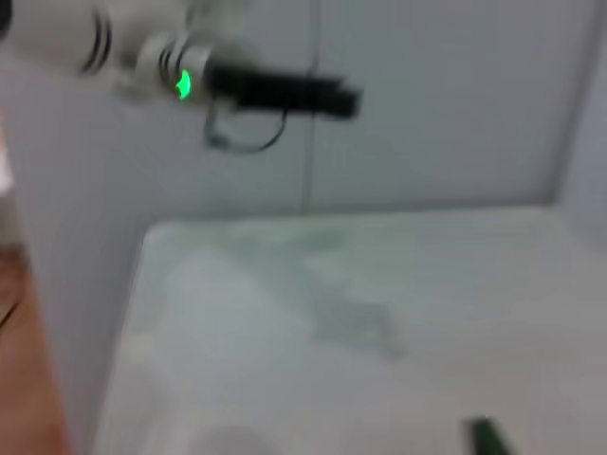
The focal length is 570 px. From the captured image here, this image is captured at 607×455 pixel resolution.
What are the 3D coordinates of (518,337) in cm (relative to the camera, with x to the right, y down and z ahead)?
(22.3, 11.7, 62.0)

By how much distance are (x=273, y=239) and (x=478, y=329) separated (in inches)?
12.37

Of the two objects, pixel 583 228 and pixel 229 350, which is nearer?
pixel 229 350

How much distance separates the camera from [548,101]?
865mm

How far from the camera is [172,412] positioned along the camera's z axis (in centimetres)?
50.6

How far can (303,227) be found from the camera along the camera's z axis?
2.805ft

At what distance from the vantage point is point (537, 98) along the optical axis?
858mm

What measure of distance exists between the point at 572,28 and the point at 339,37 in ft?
1.08

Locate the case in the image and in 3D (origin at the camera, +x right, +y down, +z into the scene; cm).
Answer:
[488,439], at (12.0, 14.2, 38.9)

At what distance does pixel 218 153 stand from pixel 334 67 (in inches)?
7.87

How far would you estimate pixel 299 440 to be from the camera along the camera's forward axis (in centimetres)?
48.4

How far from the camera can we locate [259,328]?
0.62 metres

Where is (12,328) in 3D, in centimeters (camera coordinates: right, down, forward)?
(-93.1, 31.3, 181.8)

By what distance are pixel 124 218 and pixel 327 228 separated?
29.6 centimetres

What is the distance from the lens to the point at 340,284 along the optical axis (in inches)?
28.07

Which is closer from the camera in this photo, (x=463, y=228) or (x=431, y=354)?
(x=431, y=354)

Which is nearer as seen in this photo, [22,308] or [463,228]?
[463,228]

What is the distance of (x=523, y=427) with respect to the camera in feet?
1.66
